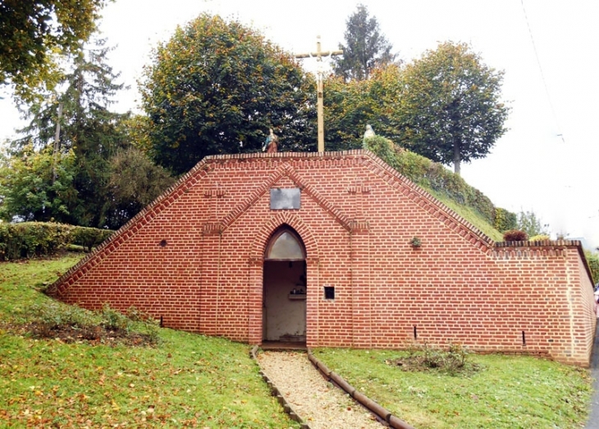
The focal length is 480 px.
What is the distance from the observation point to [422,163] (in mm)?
22359

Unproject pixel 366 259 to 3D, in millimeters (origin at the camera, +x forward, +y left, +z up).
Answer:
(13305, -1854, -1240)

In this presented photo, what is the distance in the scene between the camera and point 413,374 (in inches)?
384

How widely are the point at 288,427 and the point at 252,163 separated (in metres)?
8.87

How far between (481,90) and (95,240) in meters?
23.2

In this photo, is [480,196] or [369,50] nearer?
[480,196]

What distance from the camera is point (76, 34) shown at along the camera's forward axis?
1315 centimetres

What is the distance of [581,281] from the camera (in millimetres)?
12781

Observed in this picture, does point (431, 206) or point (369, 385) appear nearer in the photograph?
point (369, 385)

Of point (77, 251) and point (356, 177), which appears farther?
point (77, 251)

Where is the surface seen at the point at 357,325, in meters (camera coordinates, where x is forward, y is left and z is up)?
(13.00, -1.57, -2.99)

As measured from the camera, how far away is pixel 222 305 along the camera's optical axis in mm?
13688

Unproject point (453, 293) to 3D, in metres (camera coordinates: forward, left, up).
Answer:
(12.77, -4.09, -2.11)

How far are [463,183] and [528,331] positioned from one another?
14261 millimetres

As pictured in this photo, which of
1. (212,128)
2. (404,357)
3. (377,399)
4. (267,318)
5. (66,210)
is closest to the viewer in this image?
(377,399)

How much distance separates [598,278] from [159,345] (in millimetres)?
28145

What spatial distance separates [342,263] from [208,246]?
3.95 meters

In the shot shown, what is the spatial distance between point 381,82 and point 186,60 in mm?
14229

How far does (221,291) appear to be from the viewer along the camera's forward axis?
45.2 ft

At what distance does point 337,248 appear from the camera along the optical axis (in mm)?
13539

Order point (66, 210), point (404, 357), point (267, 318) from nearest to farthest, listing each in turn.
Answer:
1. point (404, 357)
2. point (267, 318)
3. point (66, 210)

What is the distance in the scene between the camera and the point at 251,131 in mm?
25234

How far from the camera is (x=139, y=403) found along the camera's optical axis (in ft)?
22.8
